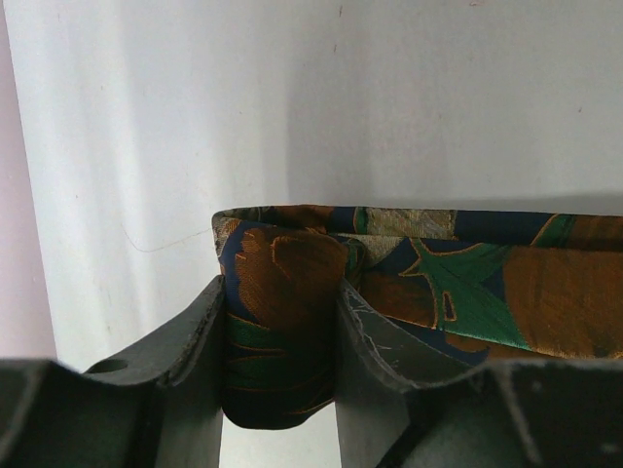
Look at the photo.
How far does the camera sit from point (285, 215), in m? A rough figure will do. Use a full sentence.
Point (285, 215) sits 0.18 metres from the camera.
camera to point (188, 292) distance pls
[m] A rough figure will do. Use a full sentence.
The camera is separated from point (188, 292) by 0.28 metres.
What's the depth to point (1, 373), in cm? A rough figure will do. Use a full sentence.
Point (1, 373) appears at a camera distance of 3 centimetres.
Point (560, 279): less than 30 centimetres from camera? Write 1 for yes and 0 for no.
1
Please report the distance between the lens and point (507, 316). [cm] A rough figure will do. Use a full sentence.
Point (507, 316) is at a depth of 14 centimetres.
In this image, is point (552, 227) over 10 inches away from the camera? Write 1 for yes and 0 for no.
0
